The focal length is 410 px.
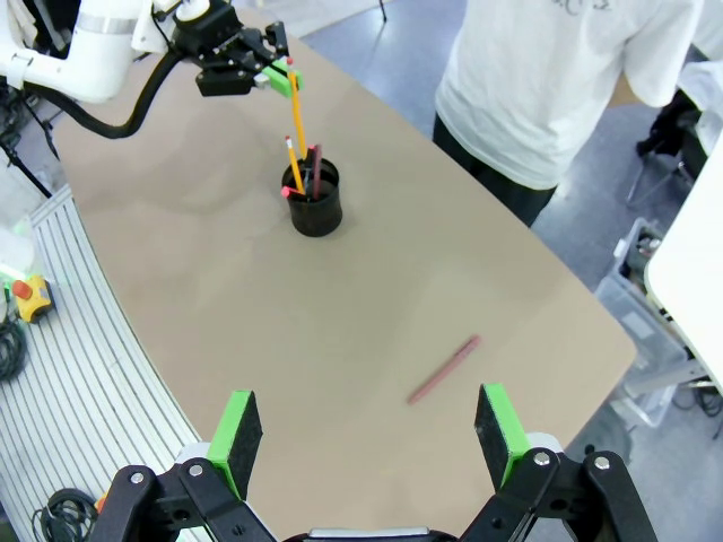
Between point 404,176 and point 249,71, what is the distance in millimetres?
349

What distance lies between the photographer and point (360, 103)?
74.5cm

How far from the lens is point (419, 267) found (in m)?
0.621

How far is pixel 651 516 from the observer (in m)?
1.225

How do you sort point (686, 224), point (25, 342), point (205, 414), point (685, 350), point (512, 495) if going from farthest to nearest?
point (685, 350) > point (25, 342) > point (686, 224) > point (205, 414) > point (512, 495)

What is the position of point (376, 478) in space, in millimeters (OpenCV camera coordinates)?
(21, 265, 510)

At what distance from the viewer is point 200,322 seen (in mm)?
592

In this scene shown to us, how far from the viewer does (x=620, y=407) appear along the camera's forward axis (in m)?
1.383

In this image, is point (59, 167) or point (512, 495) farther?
point (59, 167)

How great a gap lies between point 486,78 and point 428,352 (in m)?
0.517

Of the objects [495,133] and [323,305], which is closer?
[323,305]

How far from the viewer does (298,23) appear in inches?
89.51

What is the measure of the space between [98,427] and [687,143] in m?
2.376

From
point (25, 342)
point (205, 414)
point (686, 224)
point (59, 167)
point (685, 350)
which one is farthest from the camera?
point (59, 167)

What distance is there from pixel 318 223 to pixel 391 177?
163mm

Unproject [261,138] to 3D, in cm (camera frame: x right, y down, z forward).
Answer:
(-18.5, -26.6, 71.8)

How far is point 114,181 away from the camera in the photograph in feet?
2.271

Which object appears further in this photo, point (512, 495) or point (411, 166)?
point (411, 166)

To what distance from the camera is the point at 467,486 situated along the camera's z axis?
0.503 m

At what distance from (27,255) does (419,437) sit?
949 mm

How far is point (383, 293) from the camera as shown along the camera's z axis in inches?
23.87

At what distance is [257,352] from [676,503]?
189.7cm

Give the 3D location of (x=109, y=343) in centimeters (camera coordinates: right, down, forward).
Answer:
(-50.5, 12.5, 71.1)
